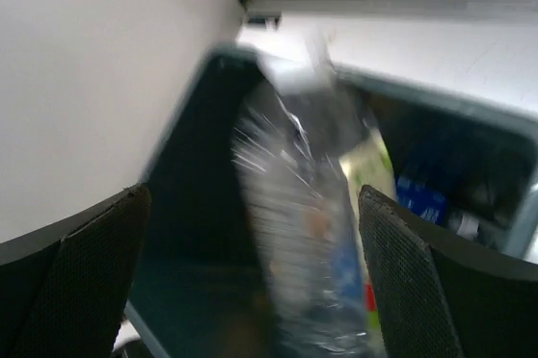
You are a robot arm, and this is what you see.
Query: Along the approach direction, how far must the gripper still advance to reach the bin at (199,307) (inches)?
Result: 1.3 inches ahead.
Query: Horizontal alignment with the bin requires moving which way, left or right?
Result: Left, judging by the image.
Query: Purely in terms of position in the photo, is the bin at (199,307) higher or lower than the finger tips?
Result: The bin at (199,307) is lower in the photo.
